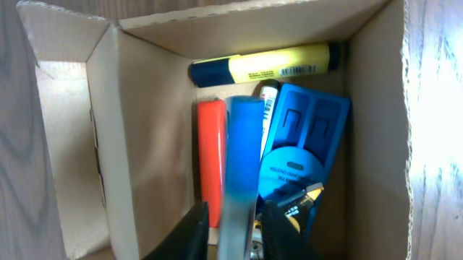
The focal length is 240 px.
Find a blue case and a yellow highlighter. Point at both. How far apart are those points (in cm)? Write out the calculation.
Blue case: at (311, 111), depth ≈ 18.2 cm
Yellow highlighter: at (314, 58), depth ≈ 17.2 cm
Gap in the image plane ≈ 3.8 cm
Depth gap = 18.2 - 17.2 = 1.0 cm
Distance = √(gap in the image plane² + depth gap²) = √(3.8² + 1.0²) = 3.9 cm
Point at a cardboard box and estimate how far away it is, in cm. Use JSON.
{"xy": [137, 51], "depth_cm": 13.8}
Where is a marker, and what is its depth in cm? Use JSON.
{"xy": [269, 91], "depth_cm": 18.6}
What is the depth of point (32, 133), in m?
0.272
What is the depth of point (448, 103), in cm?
17.8
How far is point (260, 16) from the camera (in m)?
0.116
